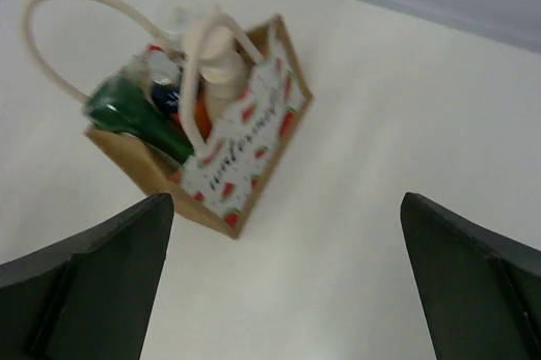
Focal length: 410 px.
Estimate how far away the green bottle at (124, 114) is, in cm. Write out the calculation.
True size ≈ 8.8 cm
Opposite edges: (97, 87), (163, 153)
Size in the image = √((163 − 97)² + (153 − 87)²) = 93 px
Depth = focal length × true size ÷ size in the image = 410 × 8.8 ÷ 93 = 38.8 cm
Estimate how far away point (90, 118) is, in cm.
39.0
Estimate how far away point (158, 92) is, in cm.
43.0
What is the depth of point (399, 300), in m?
0.442
